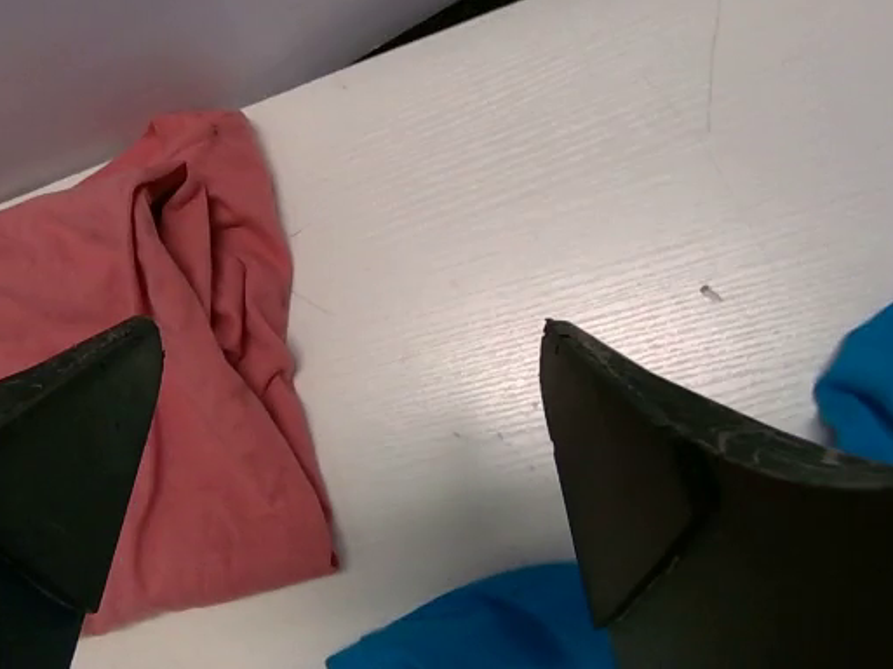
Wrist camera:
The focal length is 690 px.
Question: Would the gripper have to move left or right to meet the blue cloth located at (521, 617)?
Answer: Right.

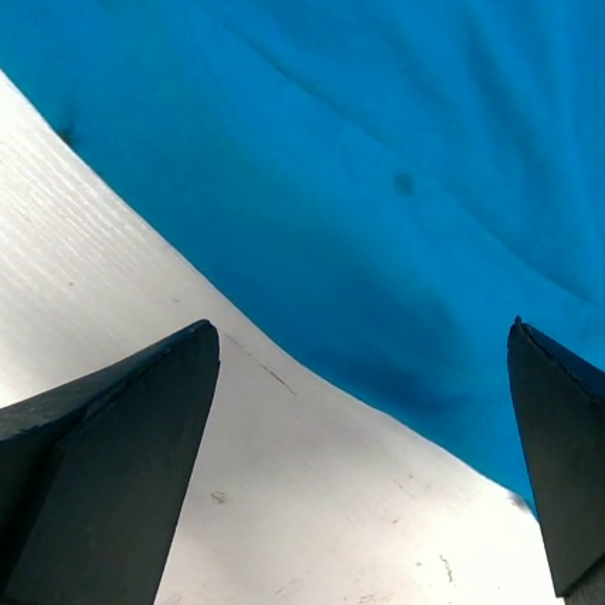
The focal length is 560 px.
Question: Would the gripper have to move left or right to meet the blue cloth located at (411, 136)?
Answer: Right.

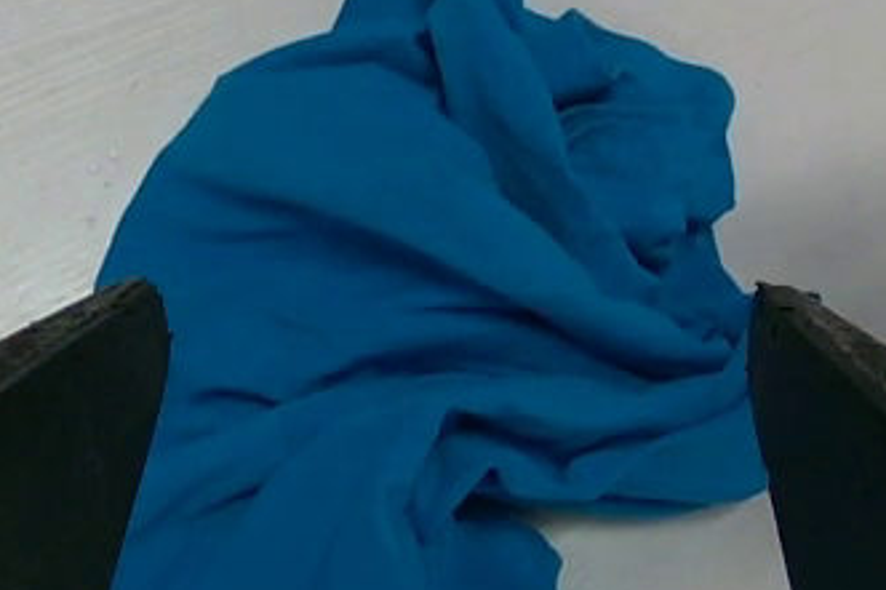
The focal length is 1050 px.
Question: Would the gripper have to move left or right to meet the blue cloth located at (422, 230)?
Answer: Left.

